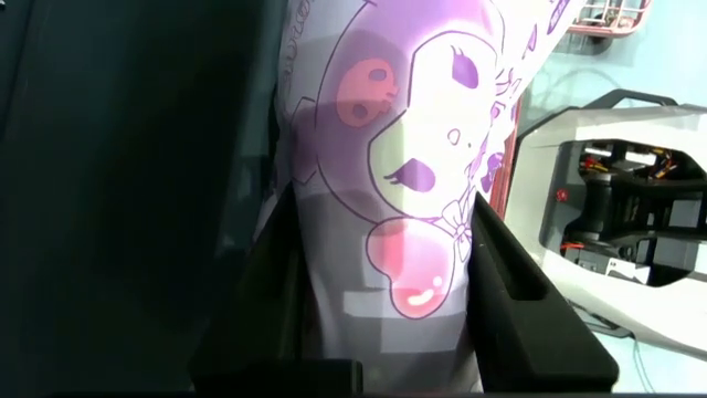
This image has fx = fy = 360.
Q1. Is the surface at [55, 33] in excess of 400mm from the lens?
A1. Nope.

Q2. Depth of the surface at [567, 175] from the viewer? Give it in millimetres. Just the number.
A2. 840

Q3. From the camera, how far is the surface at [130, 145]? Give it in millimetres. Just the number.
A3. 229

Q4. Judging by depth only, is the surface at [540, 118] nearer to the viewer than the surface at [72, 97]?
A4. Nope.

Q5. Estimate how far from the lens the surface at [34, 240] is. Give it in millimetres. Just the number.
A5. 225

